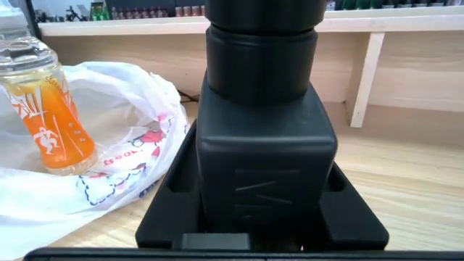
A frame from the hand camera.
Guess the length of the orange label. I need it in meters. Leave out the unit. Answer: 0.124
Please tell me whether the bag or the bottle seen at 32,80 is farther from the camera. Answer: bag
